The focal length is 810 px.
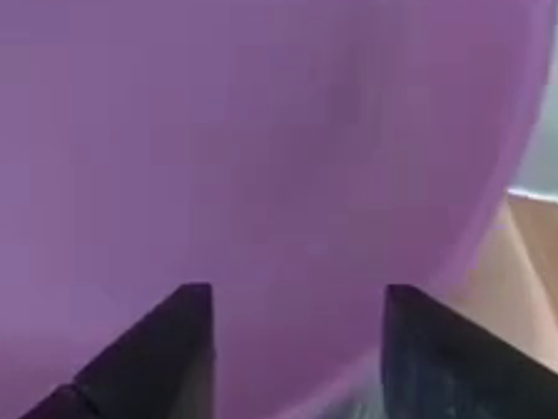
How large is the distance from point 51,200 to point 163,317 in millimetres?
95

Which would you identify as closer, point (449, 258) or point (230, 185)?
point (449, 258)

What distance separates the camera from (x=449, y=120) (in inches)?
6.34

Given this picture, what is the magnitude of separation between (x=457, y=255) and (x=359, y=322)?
23 mm

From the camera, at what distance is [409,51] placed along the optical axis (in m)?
0.170

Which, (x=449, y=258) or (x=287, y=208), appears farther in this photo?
(x=287, y=208)

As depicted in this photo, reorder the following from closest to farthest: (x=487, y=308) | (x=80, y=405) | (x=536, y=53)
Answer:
(x=80, y=405), (x=536, y=53), (x=487, y=308)

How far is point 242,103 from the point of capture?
0.178 meters

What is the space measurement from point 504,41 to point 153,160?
77mm

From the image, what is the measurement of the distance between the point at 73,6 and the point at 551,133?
0.612 ft

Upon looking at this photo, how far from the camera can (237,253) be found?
177mm

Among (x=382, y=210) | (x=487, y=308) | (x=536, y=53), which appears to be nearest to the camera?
(x=536, y=53)

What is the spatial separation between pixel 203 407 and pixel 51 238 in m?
0.101

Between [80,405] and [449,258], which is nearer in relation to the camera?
[80,405]

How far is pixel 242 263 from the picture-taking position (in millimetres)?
176

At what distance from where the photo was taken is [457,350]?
8.6 cm

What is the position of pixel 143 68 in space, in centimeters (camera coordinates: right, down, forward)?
(-3.0, -3.1, 17.7)

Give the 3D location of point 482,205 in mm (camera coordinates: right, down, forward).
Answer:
(37, -1, 151)

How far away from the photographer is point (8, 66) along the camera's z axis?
0.578ft

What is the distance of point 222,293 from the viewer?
175 millimetres

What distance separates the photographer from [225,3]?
0.579 feet

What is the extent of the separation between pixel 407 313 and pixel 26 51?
0.117 metres

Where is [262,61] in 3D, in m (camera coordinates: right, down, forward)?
(-0.004, -0.033, 0.178)
